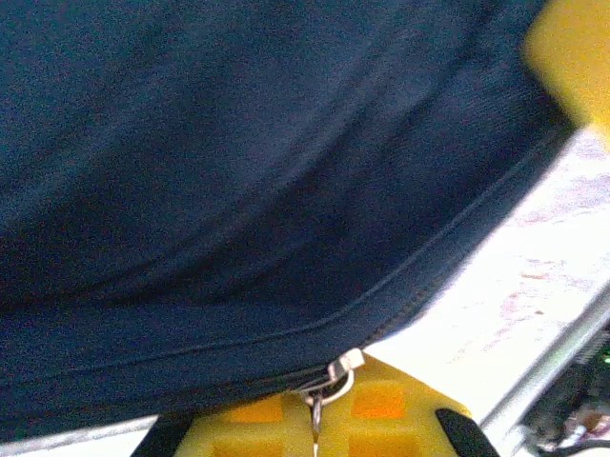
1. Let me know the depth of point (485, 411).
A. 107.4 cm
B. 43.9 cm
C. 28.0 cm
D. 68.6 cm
C. 28.0 cm
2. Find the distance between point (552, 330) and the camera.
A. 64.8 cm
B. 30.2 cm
B. 30.2 cm
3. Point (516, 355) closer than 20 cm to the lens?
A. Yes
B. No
B. No
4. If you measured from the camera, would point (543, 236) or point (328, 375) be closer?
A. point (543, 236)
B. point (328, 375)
B. point (328, 375)
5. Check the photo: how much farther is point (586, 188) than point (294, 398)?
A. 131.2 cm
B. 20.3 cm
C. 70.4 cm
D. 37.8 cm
B. 20.3 cm
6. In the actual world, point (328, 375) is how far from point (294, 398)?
0.8 cm
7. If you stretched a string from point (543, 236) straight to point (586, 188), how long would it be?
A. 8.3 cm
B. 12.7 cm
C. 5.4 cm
C. 5.4 cm
